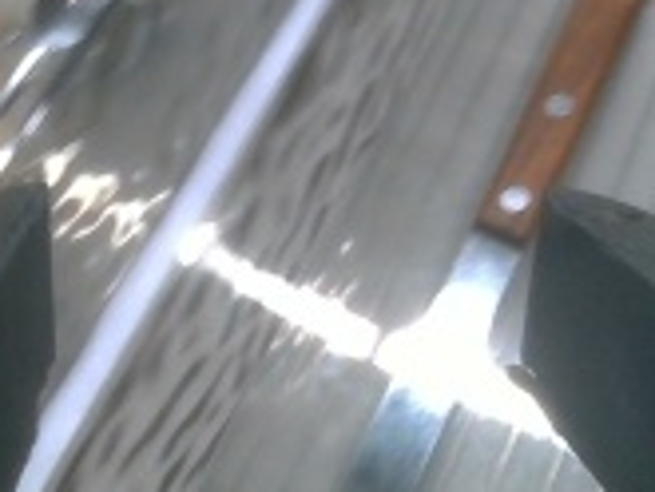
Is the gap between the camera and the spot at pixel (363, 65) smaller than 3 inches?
no
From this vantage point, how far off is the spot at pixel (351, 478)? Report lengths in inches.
approximately 8.0 inches
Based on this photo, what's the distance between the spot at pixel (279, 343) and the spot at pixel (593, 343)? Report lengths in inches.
approximately 5.0 inches
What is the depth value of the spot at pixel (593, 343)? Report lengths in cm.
approximately 9.1 centimeters
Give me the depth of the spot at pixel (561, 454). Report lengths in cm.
approximately 20.3 centimeters
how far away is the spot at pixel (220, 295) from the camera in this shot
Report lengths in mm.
approximately 164 millimeters
